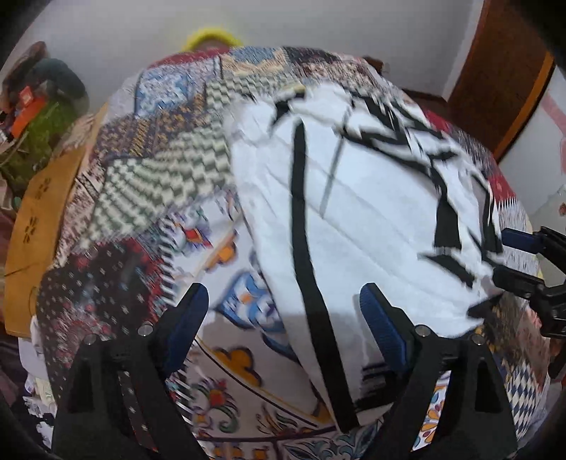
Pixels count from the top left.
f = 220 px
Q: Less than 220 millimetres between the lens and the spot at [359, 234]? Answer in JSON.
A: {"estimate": true}
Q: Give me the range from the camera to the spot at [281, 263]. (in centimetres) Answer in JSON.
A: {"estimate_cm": 14.4}
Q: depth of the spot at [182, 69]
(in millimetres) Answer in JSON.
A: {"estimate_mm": 404}
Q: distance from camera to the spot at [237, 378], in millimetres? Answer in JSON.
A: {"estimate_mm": 118}
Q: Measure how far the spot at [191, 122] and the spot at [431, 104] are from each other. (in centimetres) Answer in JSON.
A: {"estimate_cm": 222.5}
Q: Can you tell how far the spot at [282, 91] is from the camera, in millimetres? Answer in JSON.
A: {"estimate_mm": 327}
